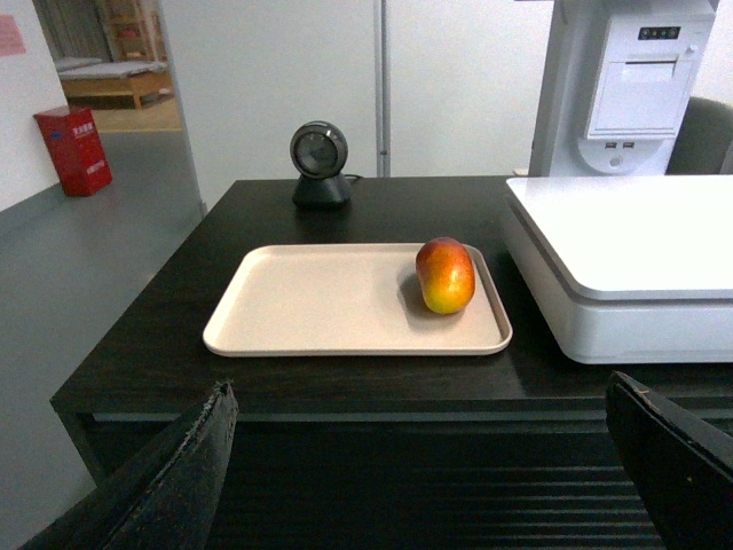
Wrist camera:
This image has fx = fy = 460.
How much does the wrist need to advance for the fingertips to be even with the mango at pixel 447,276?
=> 0.328 metres
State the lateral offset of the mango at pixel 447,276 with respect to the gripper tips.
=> 0.065 metres to the right
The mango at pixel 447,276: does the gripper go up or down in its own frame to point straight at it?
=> down
